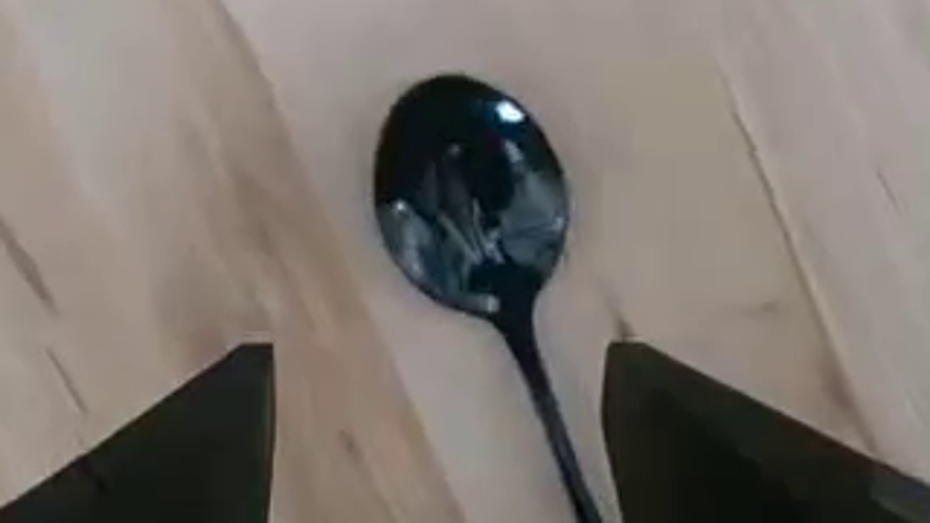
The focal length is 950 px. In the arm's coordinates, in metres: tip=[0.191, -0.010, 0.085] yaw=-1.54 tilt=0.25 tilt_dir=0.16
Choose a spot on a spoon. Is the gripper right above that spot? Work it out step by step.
Spoon: pixel (495, 268)
Going straight down, the gripper lands at: (413, 259)
Error right in the picture ≈ 0.017 m
Error up in the picture ≈ -0.002 m
Picture right, in the arm's axes = (cos(yaw), sin(yaw)) = (cos(-1.54), sin(-1.54)) = (0.031, -1.000)
Picture up, in the arm's axes = (-sin(yaw), cos(yaw)) = (1.000, 0.031)
Move = error right × picture right + error up × picture up = 0.017 × (0.031, -1.000) + (-0.002) × (1.000, 0.031) = (-0.001, -0.017) m
Target = tip + move = (0.191, -0.010) + (-0.001, -0.017) = (0.190, -0.027) m
Distance to move = √((-0.001)² + (-0.017)²) = 0.017 m
Lined up (within 0.02 m)? 0.017 < 0.02, so yes
